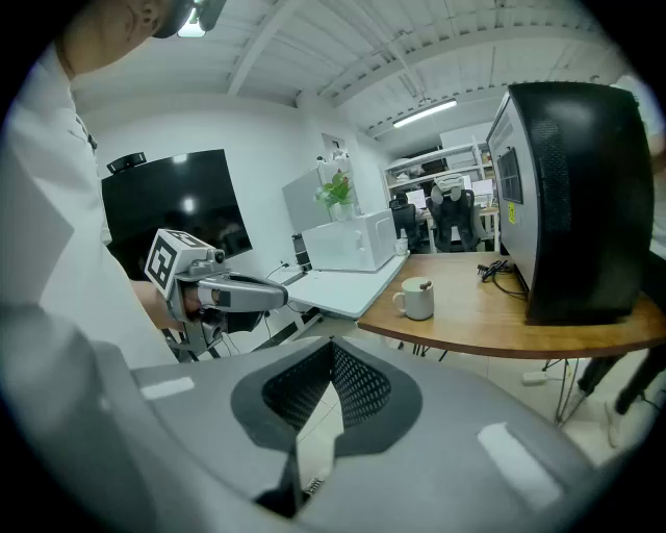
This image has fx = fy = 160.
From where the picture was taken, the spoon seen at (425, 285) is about 0.342 metres away.
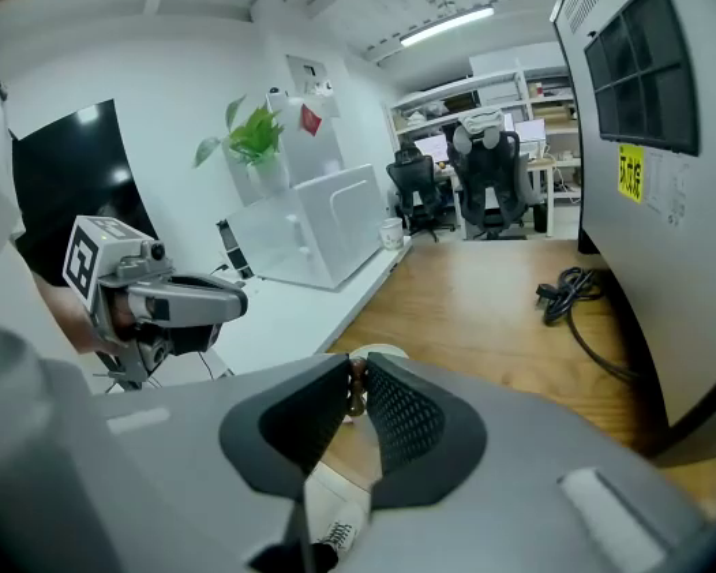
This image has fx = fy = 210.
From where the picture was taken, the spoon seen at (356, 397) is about 0.106 metres away.
